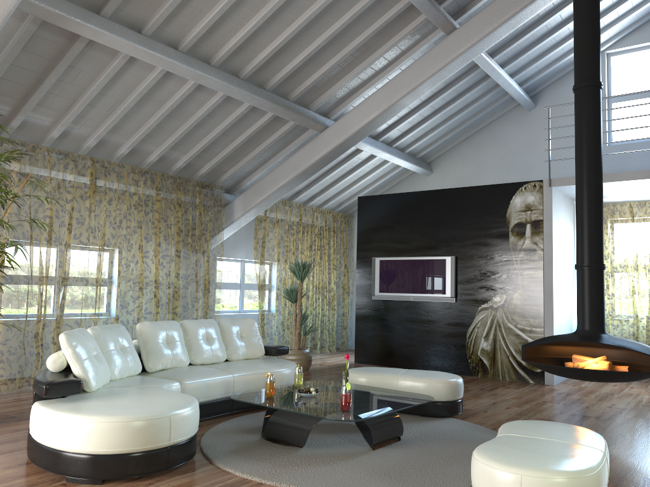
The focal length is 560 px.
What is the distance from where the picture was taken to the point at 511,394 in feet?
20.7

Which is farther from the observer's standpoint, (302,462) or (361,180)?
(361,180)

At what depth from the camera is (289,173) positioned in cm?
770

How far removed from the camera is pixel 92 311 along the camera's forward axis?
10618 mm

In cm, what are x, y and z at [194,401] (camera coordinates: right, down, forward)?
(-84, 102, 362)

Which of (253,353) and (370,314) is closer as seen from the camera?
(253,353)

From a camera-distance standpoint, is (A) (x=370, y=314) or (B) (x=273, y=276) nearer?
(A) (x=370, y=314)

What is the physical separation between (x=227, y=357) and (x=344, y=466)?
7.41 ft

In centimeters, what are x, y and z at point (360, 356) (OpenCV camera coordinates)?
(55, 173, 866)

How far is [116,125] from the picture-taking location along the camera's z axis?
20.8 ft

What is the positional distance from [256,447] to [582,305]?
9.92 feet

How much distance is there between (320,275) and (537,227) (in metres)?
15.5

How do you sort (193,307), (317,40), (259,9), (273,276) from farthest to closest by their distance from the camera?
(273,276) > (193,307) > (317,40) > (259,9)

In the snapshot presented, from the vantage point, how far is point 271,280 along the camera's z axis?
1486 centimetres

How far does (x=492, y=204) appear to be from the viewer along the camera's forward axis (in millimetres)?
7638

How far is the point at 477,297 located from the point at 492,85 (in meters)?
3.25

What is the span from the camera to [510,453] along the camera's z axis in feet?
8.70

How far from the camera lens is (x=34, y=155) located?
10403 mm

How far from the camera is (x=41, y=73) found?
17.4 feet

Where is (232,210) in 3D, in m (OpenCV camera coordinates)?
(-1.36, -0.49, 8.28)

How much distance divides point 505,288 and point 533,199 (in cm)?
122

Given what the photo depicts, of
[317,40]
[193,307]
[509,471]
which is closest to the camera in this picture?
[509,471]

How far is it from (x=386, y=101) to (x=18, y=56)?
396 centimetres
